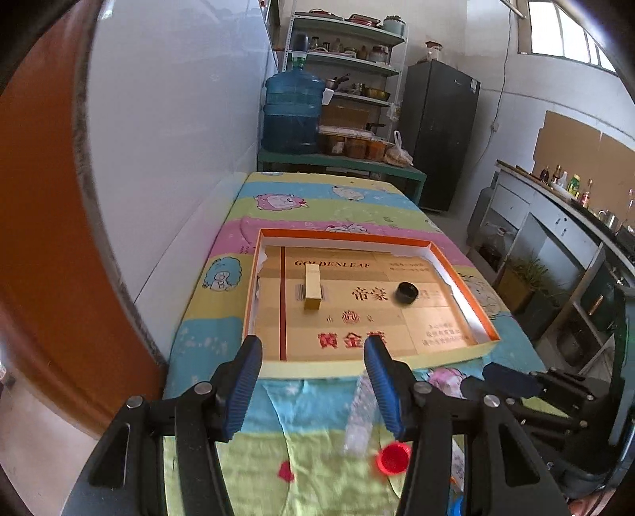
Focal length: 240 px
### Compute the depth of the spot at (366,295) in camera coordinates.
0.310 metres

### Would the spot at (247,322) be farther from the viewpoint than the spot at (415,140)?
nope

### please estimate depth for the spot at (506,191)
1.076 metres

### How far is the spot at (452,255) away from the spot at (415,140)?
1.752 metres

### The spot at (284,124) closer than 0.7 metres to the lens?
nope

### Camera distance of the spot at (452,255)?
0.452 metres

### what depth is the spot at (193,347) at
0.224 metres

